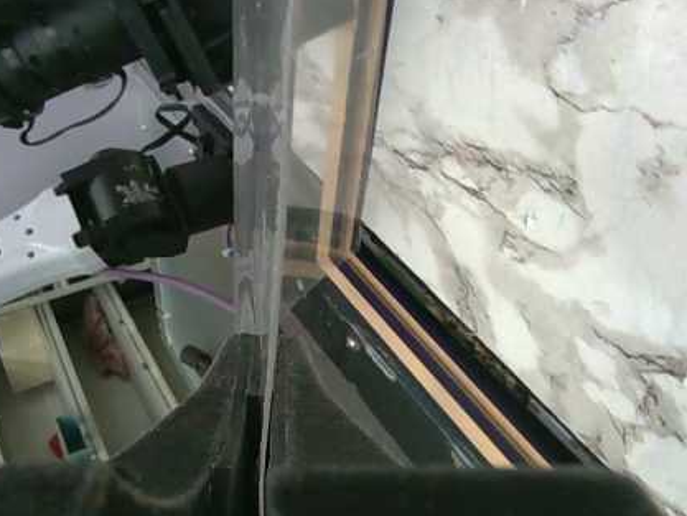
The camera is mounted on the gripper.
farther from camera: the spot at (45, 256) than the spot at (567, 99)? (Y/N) Y
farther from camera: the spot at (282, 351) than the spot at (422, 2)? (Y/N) N
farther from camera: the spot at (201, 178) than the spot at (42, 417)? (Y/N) N
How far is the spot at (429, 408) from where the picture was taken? roughly 17 inches
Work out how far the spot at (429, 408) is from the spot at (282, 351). roughly 13 inches
